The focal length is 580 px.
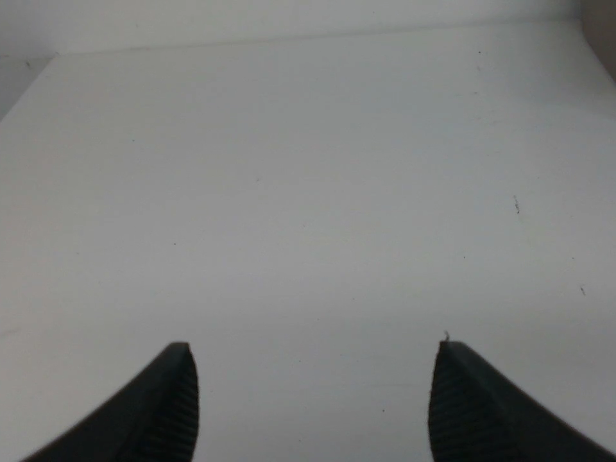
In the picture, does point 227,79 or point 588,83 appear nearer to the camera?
point 588,83

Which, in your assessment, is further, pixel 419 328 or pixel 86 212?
pixel 86 212

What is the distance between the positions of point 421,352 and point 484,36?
35.1 cm

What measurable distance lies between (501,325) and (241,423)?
130 millimetres

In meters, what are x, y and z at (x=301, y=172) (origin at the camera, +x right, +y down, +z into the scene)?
(-0.004, -0.039, 0.384)

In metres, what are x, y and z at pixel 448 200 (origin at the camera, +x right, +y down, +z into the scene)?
(0.085, -0.018, 0.350)

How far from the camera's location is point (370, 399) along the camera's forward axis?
25.2 centimetres

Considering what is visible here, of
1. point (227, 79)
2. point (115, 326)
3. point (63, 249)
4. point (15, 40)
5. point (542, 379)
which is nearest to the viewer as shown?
point (542, 379)

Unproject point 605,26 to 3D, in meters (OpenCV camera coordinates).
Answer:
(0.217, -0.149, 0.429)

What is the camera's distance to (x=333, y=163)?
0.39 metres

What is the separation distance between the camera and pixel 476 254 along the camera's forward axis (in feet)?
1.03

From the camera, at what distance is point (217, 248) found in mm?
333

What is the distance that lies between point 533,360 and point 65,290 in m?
0.24

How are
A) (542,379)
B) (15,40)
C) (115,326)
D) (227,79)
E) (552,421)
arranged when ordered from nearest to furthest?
(552,421)
(542,379)
(115,326)
(227,79)
(15,40)

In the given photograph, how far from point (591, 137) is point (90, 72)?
0.41 m

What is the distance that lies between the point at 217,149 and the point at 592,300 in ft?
0.84

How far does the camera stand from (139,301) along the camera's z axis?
305 mm

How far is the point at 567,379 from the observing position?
0.25m

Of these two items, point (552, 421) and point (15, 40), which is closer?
point (552, 421)

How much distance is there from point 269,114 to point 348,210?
0.13 m

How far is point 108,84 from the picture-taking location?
0.50 metres

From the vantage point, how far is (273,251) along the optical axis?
32.8cm

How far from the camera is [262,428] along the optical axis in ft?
0.81
